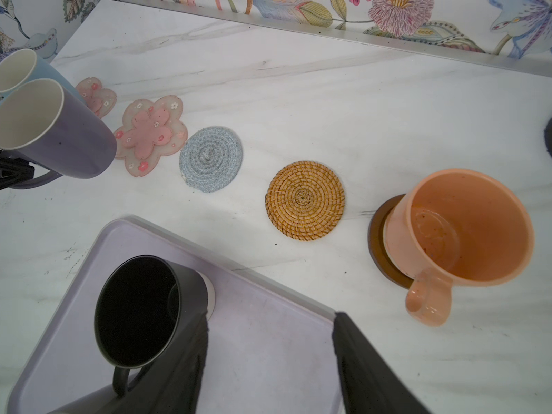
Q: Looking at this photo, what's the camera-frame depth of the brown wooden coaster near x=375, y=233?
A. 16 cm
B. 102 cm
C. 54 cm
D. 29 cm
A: D. 29 cm
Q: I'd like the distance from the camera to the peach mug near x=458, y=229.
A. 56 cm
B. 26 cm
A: B. 26 cm
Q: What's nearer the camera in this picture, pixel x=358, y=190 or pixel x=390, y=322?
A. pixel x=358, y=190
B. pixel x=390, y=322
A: B. pixel x=390, y=322
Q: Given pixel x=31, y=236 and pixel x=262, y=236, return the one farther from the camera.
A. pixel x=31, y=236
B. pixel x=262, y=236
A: A. pixel x=31, y=236
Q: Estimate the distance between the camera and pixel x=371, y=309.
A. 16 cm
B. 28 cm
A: B. 28 cm
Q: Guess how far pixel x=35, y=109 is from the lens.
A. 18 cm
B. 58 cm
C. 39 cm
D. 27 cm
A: D. 27 cm
